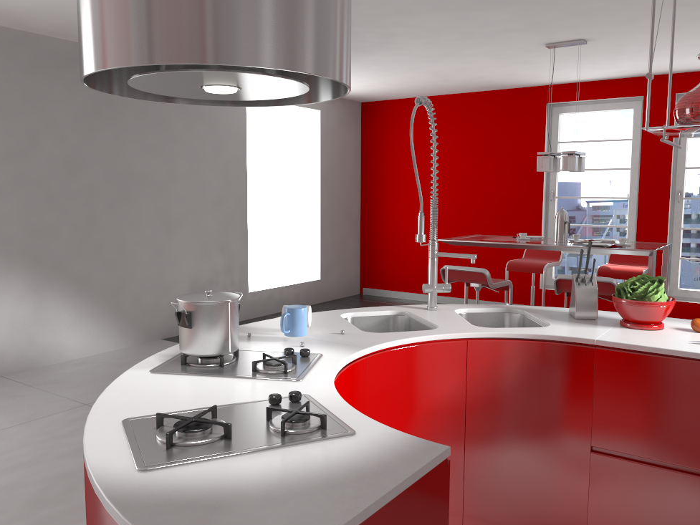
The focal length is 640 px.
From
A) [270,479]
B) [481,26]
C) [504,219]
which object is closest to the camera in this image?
[270,479]

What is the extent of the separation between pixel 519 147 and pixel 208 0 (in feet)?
21.5

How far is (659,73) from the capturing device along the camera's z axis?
639cm

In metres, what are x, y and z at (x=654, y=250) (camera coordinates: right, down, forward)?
(2.16, -0.09, 4.51)

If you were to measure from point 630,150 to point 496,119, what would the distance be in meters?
1.52

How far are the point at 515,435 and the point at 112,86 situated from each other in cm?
184

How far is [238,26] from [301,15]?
15 cm

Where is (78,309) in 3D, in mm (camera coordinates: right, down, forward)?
(-2270, 389, 5298)

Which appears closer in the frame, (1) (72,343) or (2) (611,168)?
(1) (72,343)

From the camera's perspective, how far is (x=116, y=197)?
18.1ft

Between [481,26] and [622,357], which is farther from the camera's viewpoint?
[481,26]

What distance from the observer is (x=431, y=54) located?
556 centimetres

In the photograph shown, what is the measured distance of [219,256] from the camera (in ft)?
21.6

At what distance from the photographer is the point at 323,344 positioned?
2.17 meters

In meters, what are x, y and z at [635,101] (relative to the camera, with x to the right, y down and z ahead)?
(3.01, -1.70, 6.71)

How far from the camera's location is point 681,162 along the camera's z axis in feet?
21.4

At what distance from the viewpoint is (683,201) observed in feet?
21.5

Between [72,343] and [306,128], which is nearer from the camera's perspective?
[72,343]

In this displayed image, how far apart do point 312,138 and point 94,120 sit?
3118 mm

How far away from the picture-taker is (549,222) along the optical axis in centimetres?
734

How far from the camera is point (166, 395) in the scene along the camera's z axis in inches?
64.0

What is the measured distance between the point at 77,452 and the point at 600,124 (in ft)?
19.8

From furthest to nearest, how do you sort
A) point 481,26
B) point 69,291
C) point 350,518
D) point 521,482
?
1. point 69,291
2. point 481,26
3. point 521,482
4. point 350,518
